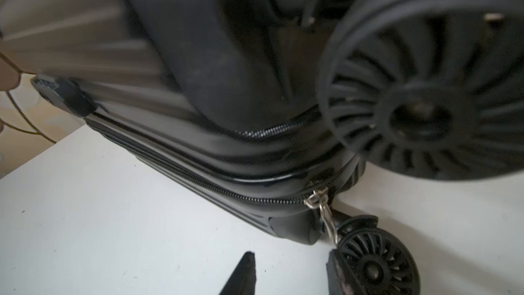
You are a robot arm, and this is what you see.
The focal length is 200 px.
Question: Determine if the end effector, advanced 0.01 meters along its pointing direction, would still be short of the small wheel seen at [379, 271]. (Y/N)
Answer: Y

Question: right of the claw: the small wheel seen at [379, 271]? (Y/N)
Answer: Y

